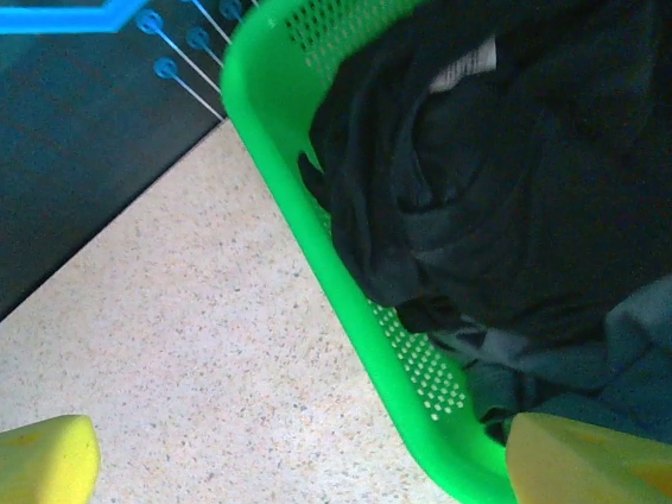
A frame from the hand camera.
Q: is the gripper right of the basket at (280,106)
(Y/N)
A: Y.
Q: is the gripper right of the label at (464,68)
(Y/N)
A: N.
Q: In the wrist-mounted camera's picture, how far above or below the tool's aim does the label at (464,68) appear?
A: Up by 0.057 m.
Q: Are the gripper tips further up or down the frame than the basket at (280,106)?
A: Down.
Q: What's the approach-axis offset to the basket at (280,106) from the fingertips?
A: Around 0.302 m.
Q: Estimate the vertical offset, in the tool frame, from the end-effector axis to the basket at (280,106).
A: Up by 0.024 m.
